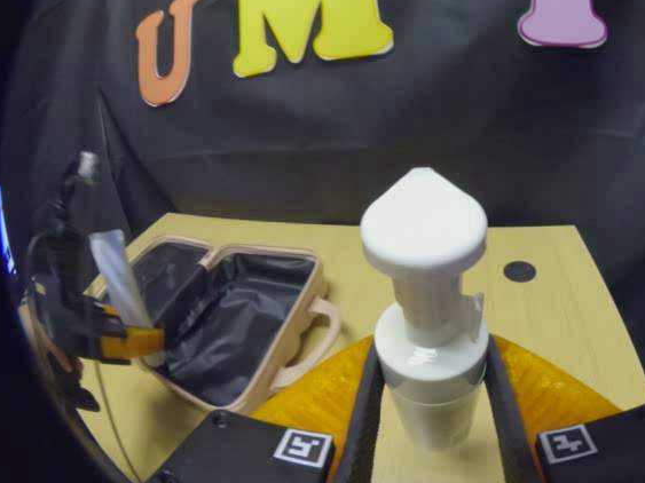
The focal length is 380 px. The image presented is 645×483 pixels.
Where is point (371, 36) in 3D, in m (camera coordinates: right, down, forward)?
(0.065, -0.409, 0.570)

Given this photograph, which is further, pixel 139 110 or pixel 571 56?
pixel 139 110

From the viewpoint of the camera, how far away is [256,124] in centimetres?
74.9

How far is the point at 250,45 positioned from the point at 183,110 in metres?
0.272

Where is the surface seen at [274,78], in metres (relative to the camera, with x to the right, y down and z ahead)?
(-0.113, -0.358, 0.680)

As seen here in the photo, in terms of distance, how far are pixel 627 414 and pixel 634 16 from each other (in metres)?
0.748

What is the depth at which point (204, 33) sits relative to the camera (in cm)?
69.8

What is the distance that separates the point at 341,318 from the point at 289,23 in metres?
0.607

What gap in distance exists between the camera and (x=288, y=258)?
618mm

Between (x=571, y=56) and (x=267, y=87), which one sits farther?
(x=267, y=87)

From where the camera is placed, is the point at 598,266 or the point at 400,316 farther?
the point at 598,266

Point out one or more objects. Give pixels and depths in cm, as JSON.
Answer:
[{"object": "table", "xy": [547, 308], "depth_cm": 48.1}, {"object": "suitcase", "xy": [237, 319], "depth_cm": 57.7}, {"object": "white pump bottle", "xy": [426, 319], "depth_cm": 10.6}]

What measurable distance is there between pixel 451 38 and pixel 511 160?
282 mm

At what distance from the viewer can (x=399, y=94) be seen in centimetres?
61.2

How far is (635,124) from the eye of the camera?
1.602ft

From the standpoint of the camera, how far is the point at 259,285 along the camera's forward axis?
2.099 feet

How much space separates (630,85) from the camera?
0.452m

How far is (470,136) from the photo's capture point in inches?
24.28
